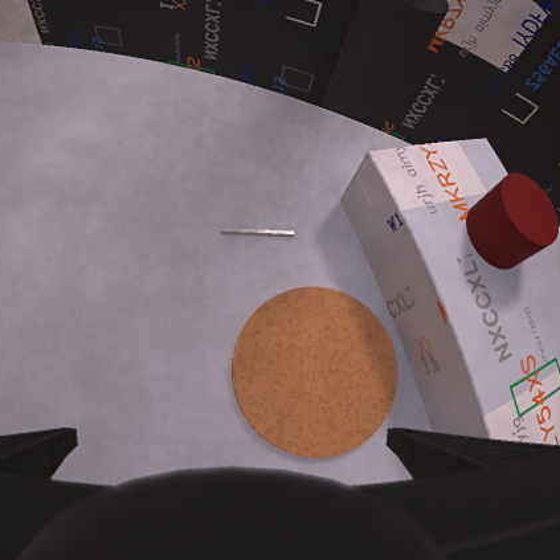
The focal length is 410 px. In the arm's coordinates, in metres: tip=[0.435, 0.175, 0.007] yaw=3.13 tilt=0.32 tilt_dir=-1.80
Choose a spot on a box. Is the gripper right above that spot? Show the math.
Box: pixel (469, 307)
Where the gripper would land: (223, 437)
Gap right in the picture ≈ 0.107 m
Gap up in the picture ≈ 0.052 m
Picture right, in the arm's axes = (cos(yaw), sin(yaw)) = (cos(3.13), sin(3.13)) = (-1.000, 0.012)
Picture up, in the arm's axes = (-sin(yaw), cos(yaw)) = (-0.012, -1.000)
Move = gap right × picture right + gap up × picture up = 0.107 × (-1.000, 0.012) + 0.052 × (-0.012, -1.000) = (-0.108, -0.051) m
New position = tip + move = (0.435, 0.175) + (-0.108, -0.051) = (0.327, 0.124) m
Length of the move = √((-0.108)² + (-0.051)²) = 0.119 m
Lined up (within 0.02 m)? 0.119 ≥ 0.02, so no
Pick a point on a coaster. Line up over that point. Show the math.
Coaster: pixel (314, 372)
Where the gripper would land: (223, 437)
Gap right in the picture ≈ 0.045 m
Gap up in the picture ≈ 0.032 m
Picture right, in the arm's axes = (cos(yaw), sin(yaw)) = (cos(3.13), sin(3.13)) = (-1.000, 0.012)
Picture up, in the arm's axes = (-sin(yaw), cos(yaw)) = (-0.012, -1.000)
Move = gap right × picture right + gap up × picture up = 0.045 × (-1.000, 0.012) + 0.032 × (-0.012, -1.000) = (-0.045, -0.031) m
New position = tip + move = (0.435, 0.175) + (-0.045, -0.031) = (0.390, 0.144) m
Length of the move = √((-0.045)² + (-0.031)²) = 0.055 m
Lined up before the move (within 0.02 m)? 0.055 ≥ 0.02, so no
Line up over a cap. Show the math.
Cap: pixel (511, 223)
Where the gripper would land: (223, 437)
Gap right in the picture ≈ 0.118 m
Gap up in the picture ≈ 0.081 m
Picture right, in the arm's axes = (cos(yaw), sin(yaw)) = (cos(3.13), sin(3.13)) = (-1.000, 0.012)
Picture up, in the arm's axes = (-sin(yaw), cos(yaw)) = (-0.012, -1.000)
Move = gap right × picture right + gap up × picture up = 0.118 × (-1.000, 0.012) + 0.081 × (-0.012, -1.000) = (-0.119, -0.080) m
New position = tip + move = (0.435, 0.175) + (-0.119, -0.080) = (0.316, 0.095) m
Length of the move = √((-0.119)² + (-0.080)²) = 0.143 m
Lined up before the move (within 0.02 m)? 0.143 ≥ 0.02, so no
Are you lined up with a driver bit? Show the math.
Driver bit: pixel (257, 232)
Where the gripper would land: (223, 437)
Gap right in the picture ≈ 0.018 m
Gap up in the picture ≈ 0.106 m
Picture right, in the arm's axes = (cos(yaw), sin(yaw)) = (cos(3.13), sin(3.13)) = (-1.000, 0.012)
Picture up, in the arm's axes = (-sin(yaw), cos(yaw)) = (-0.012, -1.000)
Move = gap right × picture right + gap up × picture up = 0.018 × (-1.000, 0.012) + 0.106 × (-0.012, -1.000) = (-0.019, -0.106) m
New position = tip + move = (0.435, 0.175) + (-0.019, -0.106) = (0.416, 0.069) m
Length of the move = √((-0.019)² + (-0.106)²) = 0.108 m
Lined up (within 0.02 m)? 0.108 ≥ 0.02, so no
